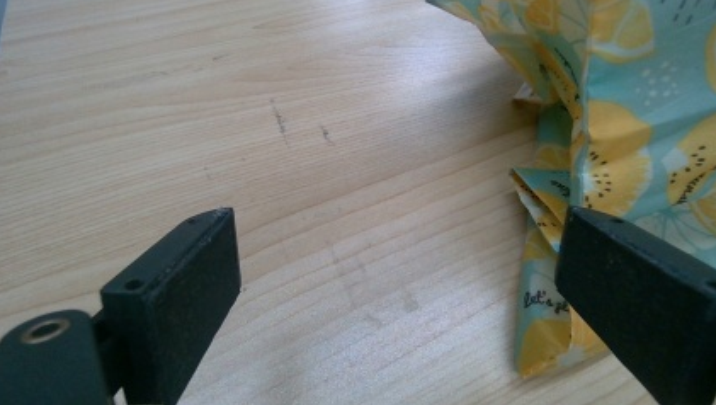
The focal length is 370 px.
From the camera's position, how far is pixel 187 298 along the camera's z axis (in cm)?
7.0

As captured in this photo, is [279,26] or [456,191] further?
[279,26]

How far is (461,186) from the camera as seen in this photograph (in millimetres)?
180

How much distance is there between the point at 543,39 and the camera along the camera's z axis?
0.15 metres

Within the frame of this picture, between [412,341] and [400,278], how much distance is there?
0.03m

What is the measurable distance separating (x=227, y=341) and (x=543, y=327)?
116 millimetres

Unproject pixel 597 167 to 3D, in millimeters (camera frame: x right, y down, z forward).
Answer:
(92, -13, 141)

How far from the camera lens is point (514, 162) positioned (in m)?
0.19

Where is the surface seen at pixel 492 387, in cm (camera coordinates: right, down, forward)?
(4.7, 6.5, 12.9)

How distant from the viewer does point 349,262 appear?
157 millimetres

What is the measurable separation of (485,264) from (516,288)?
1.5 centimetres

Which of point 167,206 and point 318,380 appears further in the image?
point 167,206

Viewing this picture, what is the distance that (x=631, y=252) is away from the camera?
0.07 meters

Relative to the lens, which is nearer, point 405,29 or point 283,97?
point 283,97

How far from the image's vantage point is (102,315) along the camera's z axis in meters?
0.06

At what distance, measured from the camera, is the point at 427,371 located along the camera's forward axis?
132 millimetres
